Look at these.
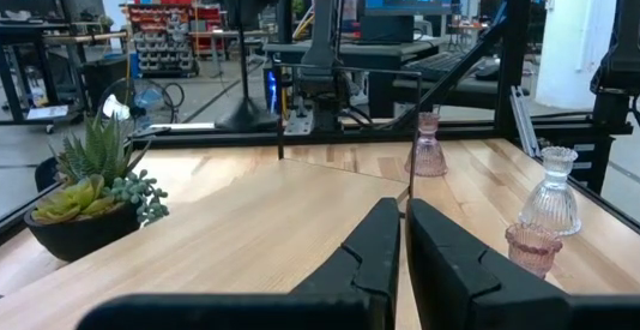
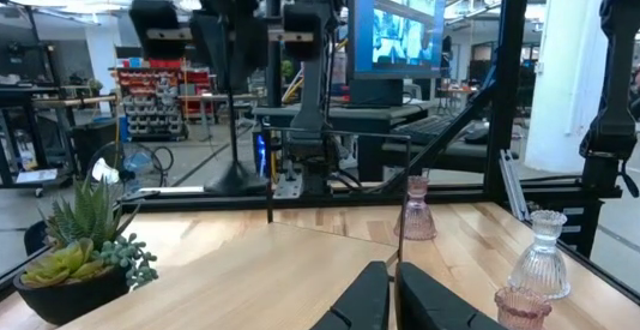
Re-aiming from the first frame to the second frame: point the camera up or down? up
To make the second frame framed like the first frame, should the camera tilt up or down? down
